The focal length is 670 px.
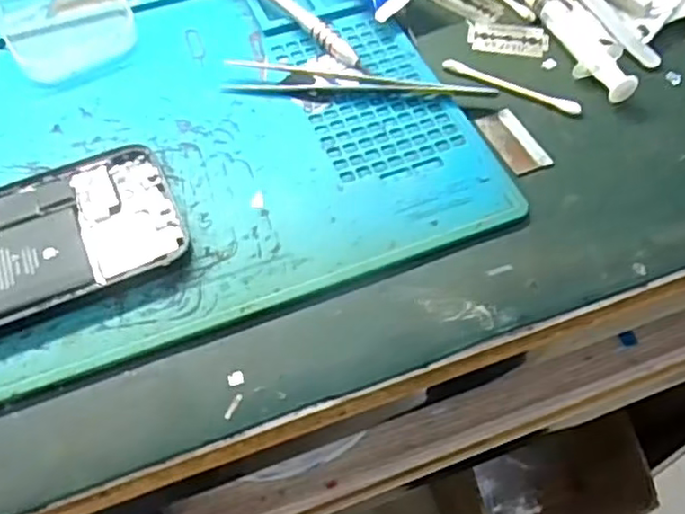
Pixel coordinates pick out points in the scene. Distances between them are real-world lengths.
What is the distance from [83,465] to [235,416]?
0.055m

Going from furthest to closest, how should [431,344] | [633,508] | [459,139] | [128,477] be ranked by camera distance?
1. [633,508]
2. [459,139]
3. [431,344]
4. [128,477]

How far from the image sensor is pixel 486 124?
12.54 inches

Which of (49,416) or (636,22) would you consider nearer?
(49,416)

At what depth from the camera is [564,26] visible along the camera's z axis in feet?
1.162

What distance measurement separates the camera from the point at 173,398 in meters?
0.242

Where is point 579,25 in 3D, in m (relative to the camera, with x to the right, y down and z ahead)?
(0.125, -0.122, 0.352)

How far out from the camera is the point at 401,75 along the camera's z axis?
1.106 ft

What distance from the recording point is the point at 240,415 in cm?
24.1

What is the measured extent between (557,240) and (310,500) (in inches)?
7.82

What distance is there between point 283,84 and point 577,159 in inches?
5.79

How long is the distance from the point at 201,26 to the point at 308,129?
0.097m

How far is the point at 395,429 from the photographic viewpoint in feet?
1.263

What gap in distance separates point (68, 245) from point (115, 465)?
9.3 cm

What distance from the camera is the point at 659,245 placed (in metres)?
0.279

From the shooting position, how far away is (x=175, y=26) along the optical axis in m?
0.359

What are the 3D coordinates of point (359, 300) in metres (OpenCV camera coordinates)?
(0.007, 0.017, 0.266)

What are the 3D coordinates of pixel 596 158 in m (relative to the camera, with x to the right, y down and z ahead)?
(0.117, -0.045, 0.308)

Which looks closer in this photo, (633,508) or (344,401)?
(344,401)

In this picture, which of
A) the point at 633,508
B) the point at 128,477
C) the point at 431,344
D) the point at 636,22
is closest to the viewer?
the point at 128,477

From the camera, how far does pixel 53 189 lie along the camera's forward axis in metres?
0.290

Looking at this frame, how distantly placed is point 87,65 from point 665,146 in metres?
0.286
